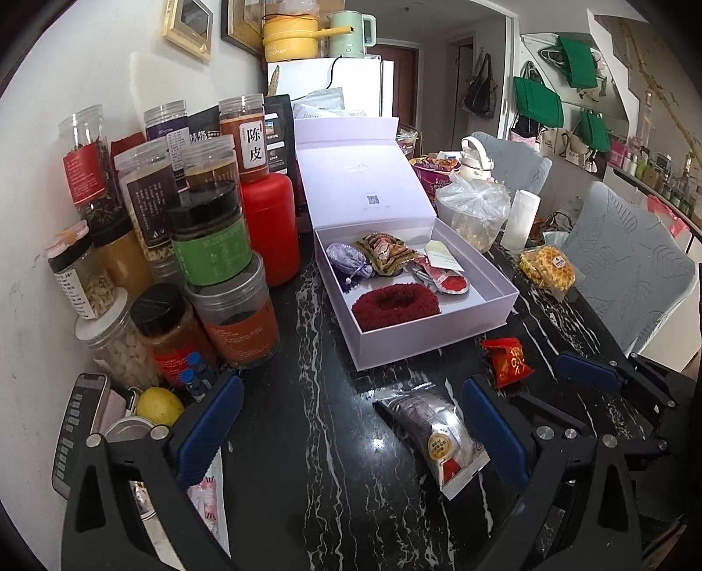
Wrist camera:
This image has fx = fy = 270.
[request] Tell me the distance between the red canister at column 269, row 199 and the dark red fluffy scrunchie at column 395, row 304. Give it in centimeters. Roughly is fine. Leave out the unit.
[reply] 20
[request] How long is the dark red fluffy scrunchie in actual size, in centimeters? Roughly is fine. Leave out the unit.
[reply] 10
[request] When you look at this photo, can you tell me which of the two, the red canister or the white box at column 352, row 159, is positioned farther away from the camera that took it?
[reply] white box
